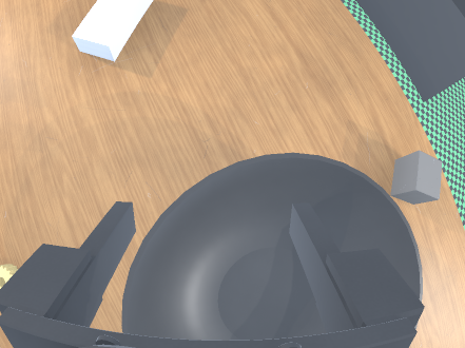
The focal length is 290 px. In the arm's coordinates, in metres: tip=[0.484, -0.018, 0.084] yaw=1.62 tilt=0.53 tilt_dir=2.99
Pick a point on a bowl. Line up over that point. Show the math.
Bowl: pixel (250, 254)
Spot straight below the gripper: (203, 221)
Gap right in the image ≈ 0.036 m
Gap up in the image ≈ -0.024 m
Image right, in the arm's axes = (cos(yaw), sin(yaw)) = (cos(1.62), sin(1.62)) = (-0.049, 0.999)
Image up, in the arm's axes = (-sin(yaw), cos(yaw)) = (-0.999, -0.049)
Move = gap right × image right + gap up × image up = 0.036 × (-0.049, 0.999) + (-0.024) × (-0.999, -0.049) = (0.022, 0.037) m
Goal = tip + move = (0.484, -0.018) + (0.022, 0.037) = (0.506, 0.019) m
Length of the move = √(0.022² + 0.037²) = 0.043 m
Lined up already (within 0.02 m)? 0.043 ≥ 0.02, so no
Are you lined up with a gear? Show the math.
Gear: pixel (0, 275)
Spot straight below the gripper: (203, 221)
Gap right in the image ≈ -0.159 m
Gap up in the image ≈ -0.054 m
Image right, in the arm's axes = (cos(yaw), sin(yaw)) = (cos(1.62), sin(1.62)) = (-0.049, 0.999)
Image up, in the arm's axes = (-sin(yaw), cos(yaw)) = (-0.999, -0.049)
Move = gap right × image right + gap up × image up = -0.159 × (-0.049, 0.999) + (-0.054) × (-0.999, -0.049) = (0.062, -0.156) m
Goal = tip + move = (0.484, -0.018) + (0.062, -0.156) = (0.546, -0.174) m
Length of the move = √(0.062² + (-0.156)²) = 0.168 m
Lined up (within 0.02 m)? 0.168 ≥ 0.02, so no
